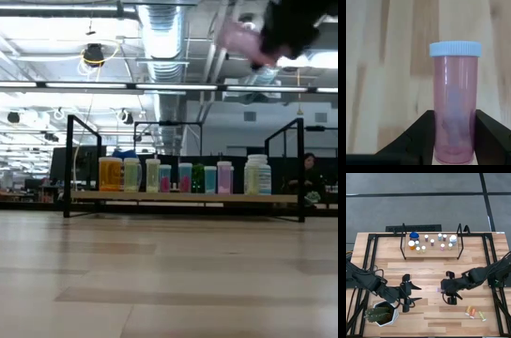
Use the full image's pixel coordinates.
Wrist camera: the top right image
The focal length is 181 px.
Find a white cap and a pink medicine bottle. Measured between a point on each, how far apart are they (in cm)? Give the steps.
White cap: at (455, 49), depth ≈ 8.5 cm
Pink medicine bottle: at (454, 102), depth ≈ 8.9 cm
Offset in the image plane ≈ 2.6 cm
Depth offset = 8.9 − 8.5 = 0.4 cm
Total distance = √(offset in the image plane² + depth offset²) = √(2.6² + 0.4²) = 2.6 cm
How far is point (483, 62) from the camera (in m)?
0.282
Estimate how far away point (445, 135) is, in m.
0.092
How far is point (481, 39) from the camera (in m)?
0.294
